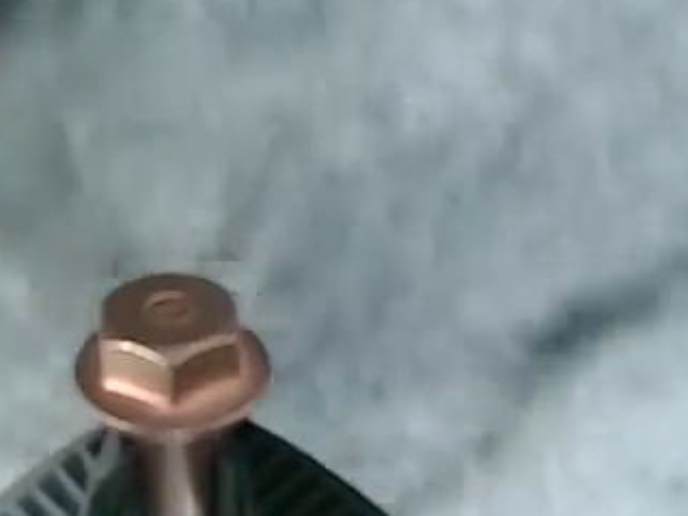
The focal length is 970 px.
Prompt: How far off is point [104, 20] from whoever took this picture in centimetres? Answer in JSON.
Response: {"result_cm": 9.9}

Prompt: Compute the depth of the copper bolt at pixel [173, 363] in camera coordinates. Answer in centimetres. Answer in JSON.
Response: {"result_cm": 10.0}

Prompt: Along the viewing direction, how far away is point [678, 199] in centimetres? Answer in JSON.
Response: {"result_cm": 11.7}

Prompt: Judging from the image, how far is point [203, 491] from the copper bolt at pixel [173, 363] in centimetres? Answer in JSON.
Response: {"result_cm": 2.3}

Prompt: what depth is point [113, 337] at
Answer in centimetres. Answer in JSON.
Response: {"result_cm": 10.2}

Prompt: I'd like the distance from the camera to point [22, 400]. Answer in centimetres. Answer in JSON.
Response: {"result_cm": 11.8}

